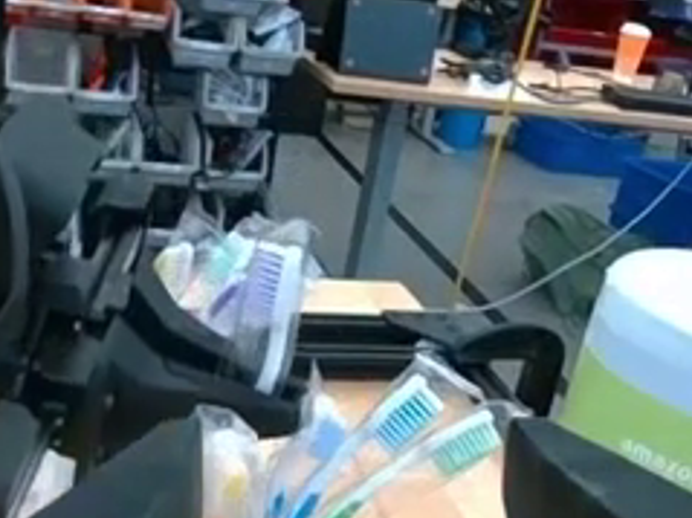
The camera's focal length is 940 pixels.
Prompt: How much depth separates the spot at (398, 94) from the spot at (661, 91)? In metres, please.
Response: 0.49 meters

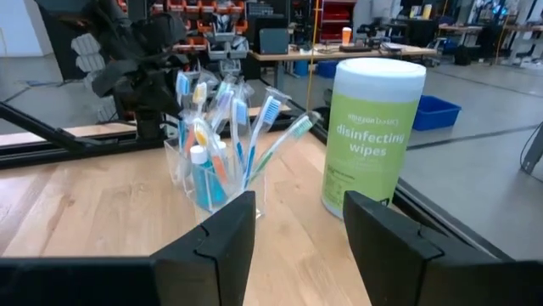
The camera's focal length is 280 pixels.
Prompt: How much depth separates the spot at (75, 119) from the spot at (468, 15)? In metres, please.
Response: 2.30 meters

